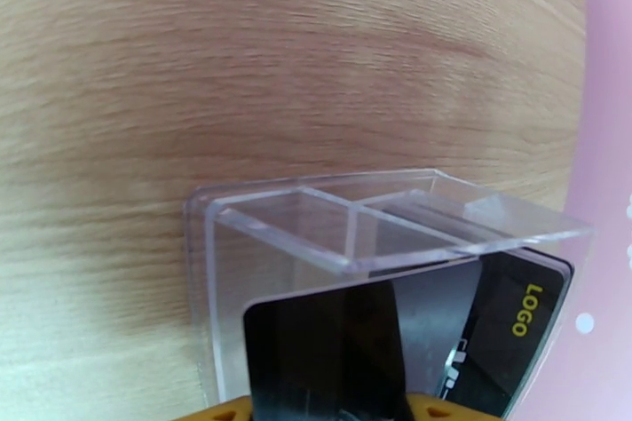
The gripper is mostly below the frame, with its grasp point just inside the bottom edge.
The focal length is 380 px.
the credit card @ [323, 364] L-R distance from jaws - left 3 millimetres
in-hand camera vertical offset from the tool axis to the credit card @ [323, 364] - up 26 millimetres
